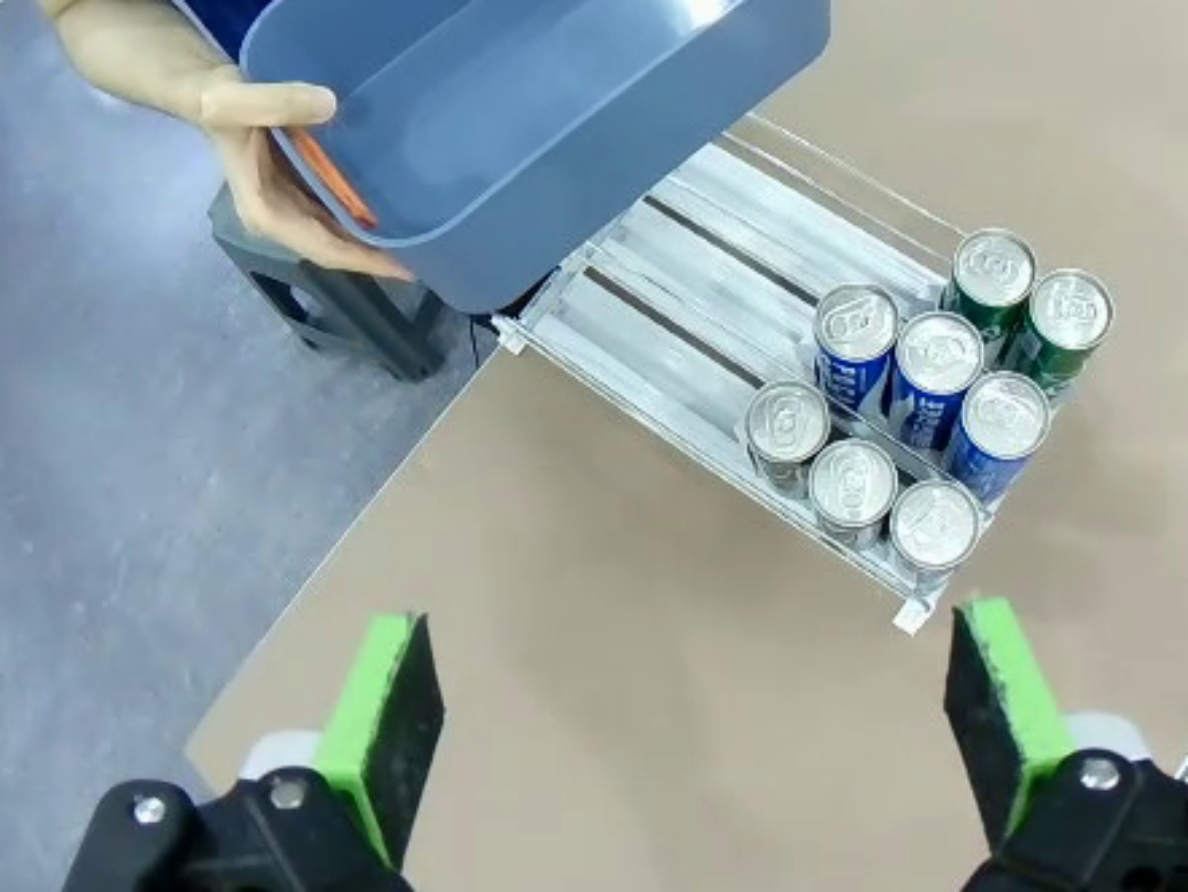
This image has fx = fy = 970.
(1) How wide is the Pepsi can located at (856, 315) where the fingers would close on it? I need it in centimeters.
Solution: About 4.4 centimeters, judging by the image.
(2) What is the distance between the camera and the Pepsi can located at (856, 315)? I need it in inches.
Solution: The depth is 22.4 inches.
